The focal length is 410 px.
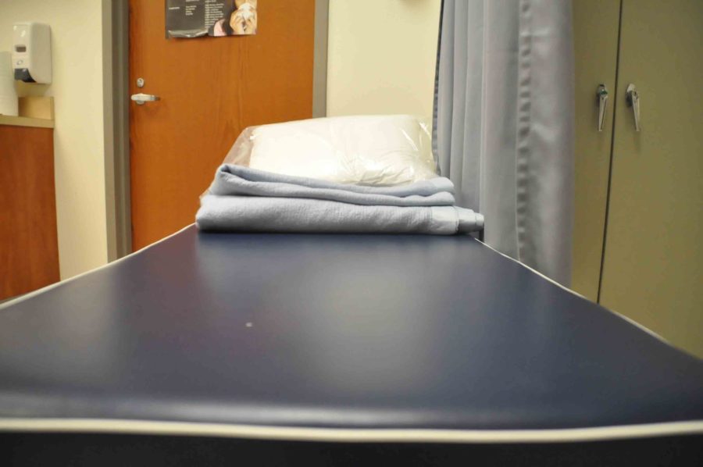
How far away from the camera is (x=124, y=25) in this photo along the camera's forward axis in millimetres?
1496

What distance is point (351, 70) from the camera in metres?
1.35

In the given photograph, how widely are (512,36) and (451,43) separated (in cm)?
48

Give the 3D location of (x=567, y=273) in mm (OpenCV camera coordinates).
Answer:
(302, 56, 568)

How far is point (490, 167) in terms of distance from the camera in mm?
613

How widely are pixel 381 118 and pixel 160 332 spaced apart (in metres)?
0.94

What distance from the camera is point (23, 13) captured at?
1610 millimetres

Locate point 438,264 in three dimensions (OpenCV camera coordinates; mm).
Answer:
(101, 36, 472)

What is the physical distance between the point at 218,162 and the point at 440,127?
846 millimetres

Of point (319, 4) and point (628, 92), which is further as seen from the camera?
point (319, 4)

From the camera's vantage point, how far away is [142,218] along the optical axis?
5.24 feet

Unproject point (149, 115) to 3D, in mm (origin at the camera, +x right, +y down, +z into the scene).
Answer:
(-765, -448, 1539)

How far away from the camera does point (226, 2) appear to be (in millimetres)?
1419

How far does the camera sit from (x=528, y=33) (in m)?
0.56

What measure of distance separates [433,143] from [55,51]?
1542 mm

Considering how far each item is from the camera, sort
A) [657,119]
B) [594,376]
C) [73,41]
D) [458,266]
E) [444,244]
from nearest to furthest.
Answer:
[594,376] < [458,266] < [444,244] < [657,119] < [73,41]

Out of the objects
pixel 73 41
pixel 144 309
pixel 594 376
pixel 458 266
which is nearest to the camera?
pixel 594 376

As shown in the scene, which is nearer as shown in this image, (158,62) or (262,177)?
(262,177)

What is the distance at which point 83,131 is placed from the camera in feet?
5.23

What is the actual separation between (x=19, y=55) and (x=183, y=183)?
2.62 ft

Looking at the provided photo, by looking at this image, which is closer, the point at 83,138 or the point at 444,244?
the point at 444,244

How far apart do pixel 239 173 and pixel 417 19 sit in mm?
906

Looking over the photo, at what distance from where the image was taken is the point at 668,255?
74cm
